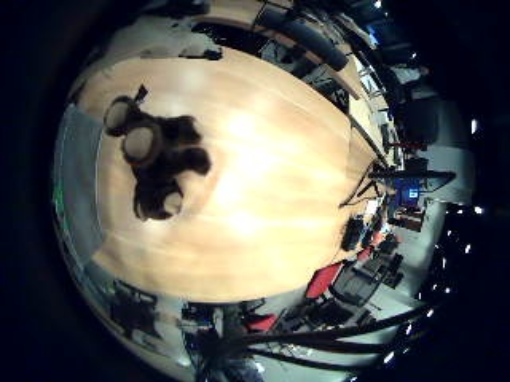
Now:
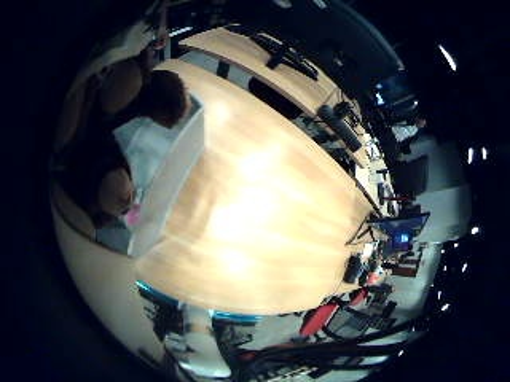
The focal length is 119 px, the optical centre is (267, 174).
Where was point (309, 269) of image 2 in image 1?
[282, 251]
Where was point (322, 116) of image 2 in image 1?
[264, 21]
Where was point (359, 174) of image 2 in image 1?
[355, 108]
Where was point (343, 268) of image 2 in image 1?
[340, 234]
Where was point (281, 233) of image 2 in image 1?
[213, 211]
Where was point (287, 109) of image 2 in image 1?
[243, 42]
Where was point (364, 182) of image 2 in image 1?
[362, 121]
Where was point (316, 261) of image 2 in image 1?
[291, 240]
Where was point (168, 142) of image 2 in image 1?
out of view
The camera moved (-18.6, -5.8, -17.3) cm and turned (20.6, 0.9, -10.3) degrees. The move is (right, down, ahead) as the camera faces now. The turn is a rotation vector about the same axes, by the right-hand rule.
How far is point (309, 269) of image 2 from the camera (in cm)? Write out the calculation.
Same point in image 1: (282, 251)
Lens distortion: too large to triangulate
Depth by eye ≈ 39.2 cm
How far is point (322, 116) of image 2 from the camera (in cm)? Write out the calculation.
Same point in image 1: (264, 21)
Lens distortion: too large to triangulate
Depth by eye ≈ 45.3 cm
